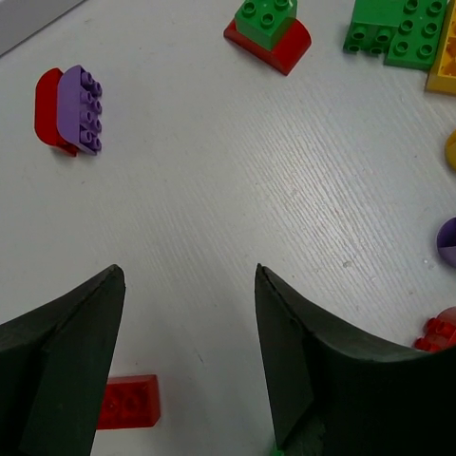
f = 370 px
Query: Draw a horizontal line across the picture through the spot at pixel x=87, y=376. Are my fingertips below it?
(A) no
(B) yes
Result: (A) no
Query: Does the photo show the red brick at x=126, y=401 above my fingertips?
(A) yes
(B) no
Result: (B) no
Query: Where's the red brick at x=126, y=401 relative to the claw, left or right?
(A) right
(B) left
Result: (B) left
